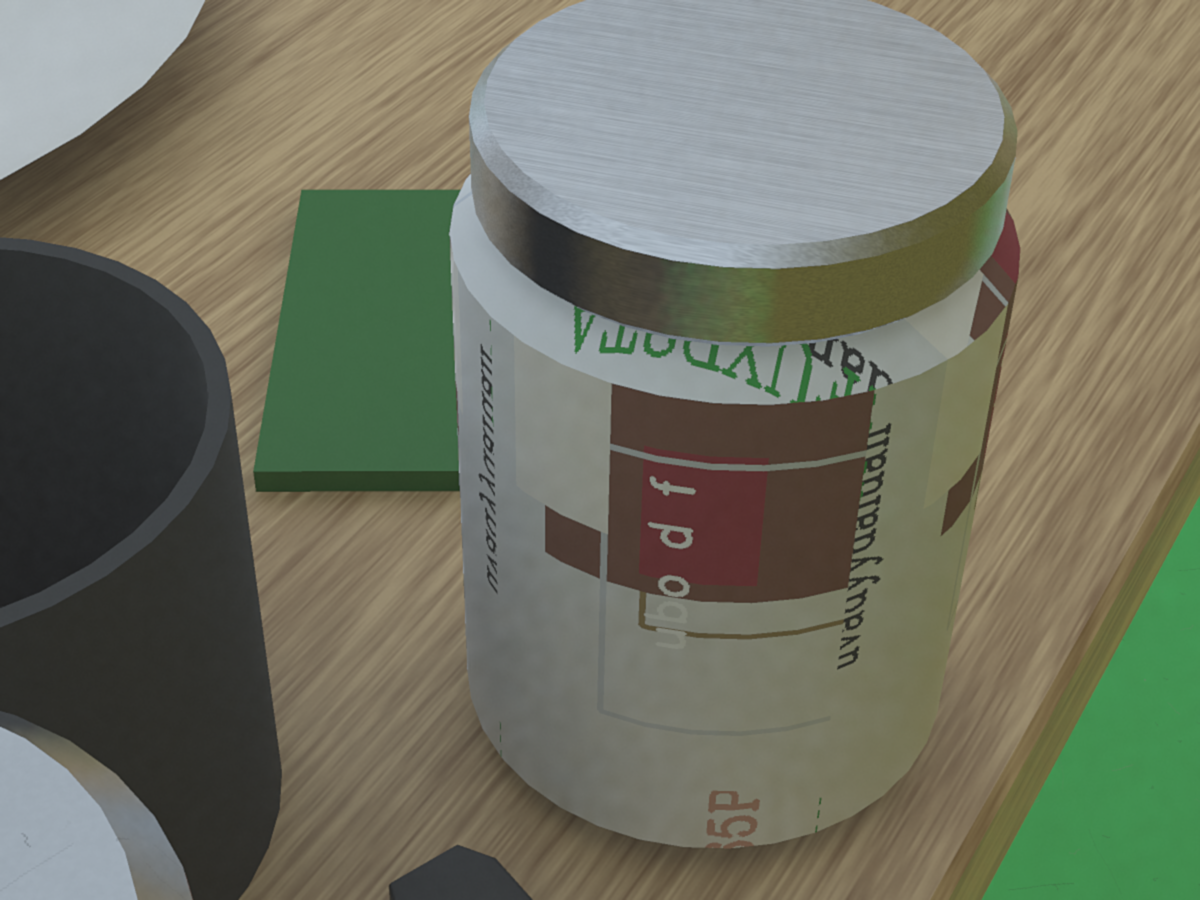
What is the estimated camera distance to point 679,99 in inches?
10.10

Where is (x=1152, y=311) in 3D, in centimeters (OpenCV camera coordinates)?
(11.6, -2.9, 41.2)

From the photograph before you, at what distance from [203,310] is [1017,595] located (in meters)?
0.175

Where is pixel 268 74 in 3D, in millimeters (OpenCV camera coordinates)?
(-81, -92, 482)

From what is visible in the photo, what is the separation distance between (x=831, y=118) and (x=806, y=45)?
0.019 m

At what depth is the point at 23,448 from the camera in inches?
12.34

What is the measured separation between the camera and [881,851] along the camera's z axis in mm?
303

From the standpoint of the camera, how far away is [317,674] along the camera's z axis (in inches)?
12.97

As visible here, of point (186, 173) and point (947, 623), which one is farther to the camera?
point (186, 173)

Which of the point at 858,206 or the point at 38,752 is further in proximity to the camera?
the point at 858,206

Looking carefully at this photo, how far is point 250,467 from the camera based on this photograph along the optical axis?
37.0cm

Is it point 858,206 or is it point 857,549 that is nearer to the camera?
point 858,206

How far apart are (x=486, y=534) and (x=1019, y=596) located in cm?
11.2

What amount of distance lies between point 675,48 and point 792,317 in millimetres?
51

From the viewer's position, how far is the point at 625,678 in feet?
0.904

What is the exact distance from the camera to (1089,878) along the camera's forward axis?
1.136 meters

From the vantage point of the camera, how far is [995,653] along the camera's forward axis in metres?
0.336

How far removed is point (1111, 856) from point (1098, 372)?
0.818 meters

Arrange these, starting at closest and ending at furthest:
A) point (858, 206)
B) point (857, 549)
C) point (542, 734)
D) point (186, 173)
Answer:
point (858, 206) < point (857, 549) < point (542, 734) < point (186, 173)

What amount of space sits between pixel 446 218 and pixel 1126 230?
0.491 feet

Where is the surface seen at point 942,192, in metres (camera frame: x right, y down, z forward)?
(0.042, -0.031, 0.241)

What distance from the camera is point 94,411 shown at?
305 mm

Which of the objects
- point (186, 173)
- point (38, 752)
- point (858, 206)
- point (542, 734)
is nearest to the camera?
point (38, 752)
